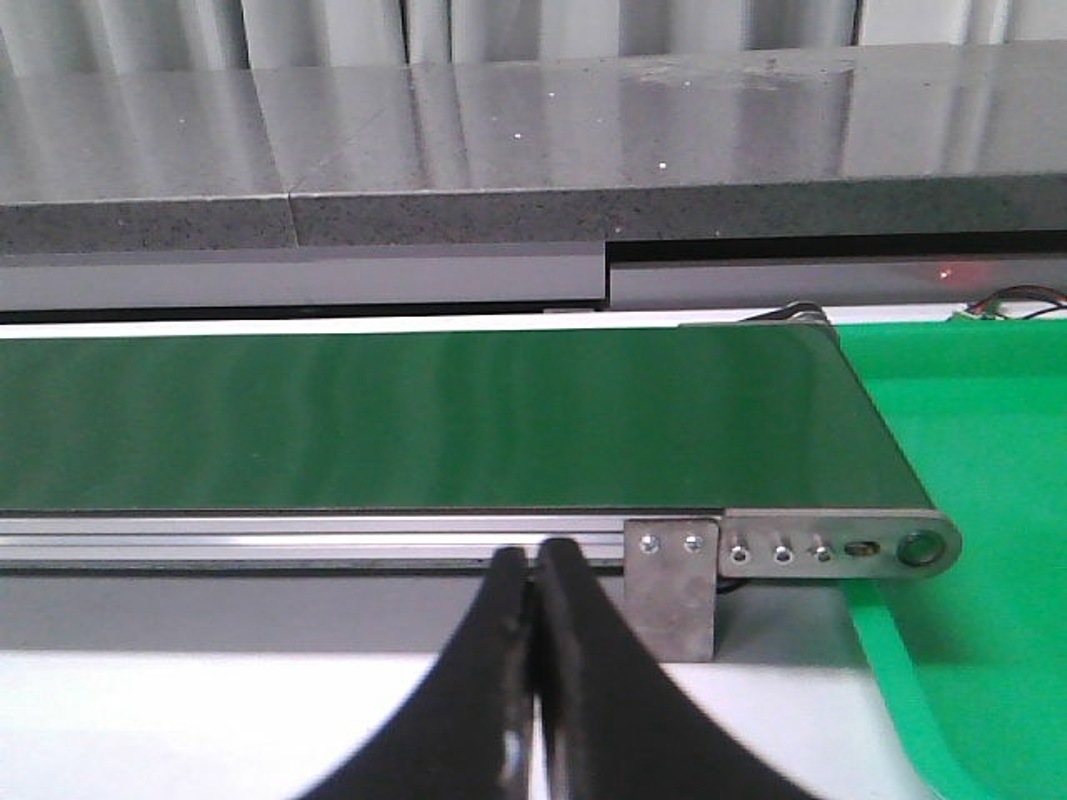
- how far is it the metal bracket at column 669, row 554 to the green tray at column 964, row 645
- 125 mm
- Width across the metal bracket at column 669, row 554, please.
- 33 mm
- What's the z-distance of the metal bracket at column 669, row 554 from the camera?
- 297 mm
